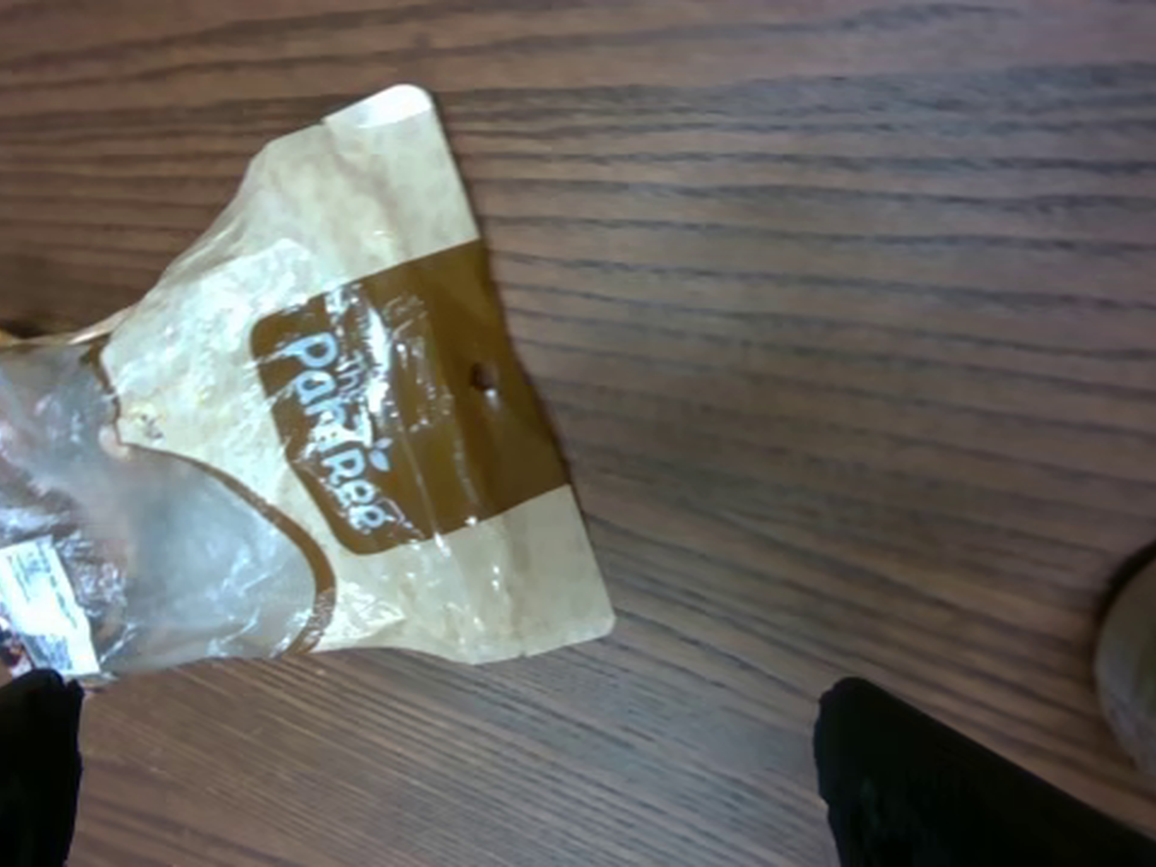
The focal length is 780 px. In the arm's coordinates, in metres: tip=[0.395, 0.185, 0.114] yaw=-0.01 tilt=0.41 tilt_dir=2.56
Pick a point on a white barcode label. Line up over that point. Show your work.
White barcode label: pixel (27, 574)
Where the gripper would land: (624, 475)
Gap right in the picture ≈ -0.184 m
Gap up in the picture ≈ -0.045 m
Picture right, in the arm's axes = (cos(yaw), sin(yaw)) = (cos(-0.01), sin(-0.01)) = (1.000, -0.010)
Picture up, in the arm's axes = (-sin(yaw), cos(yaw)) = (0.010, 1.000)
Move = gap right × picture right + gap up × picture up = -0.184 × (1.000, -0.010) + (-0.045) × (0.010, 1.000) = (-0.184, -0.043) m
New position = tip + move = (0.395, 0.185) + (-0.184, -0.043) = (0.211, 0.142) m
Length of the move = √((-0.184)² + (-0.043)²) = 0.189 m
Lined up before the move (within 0.02 m)? 0.189 ≥ 0.02, so no
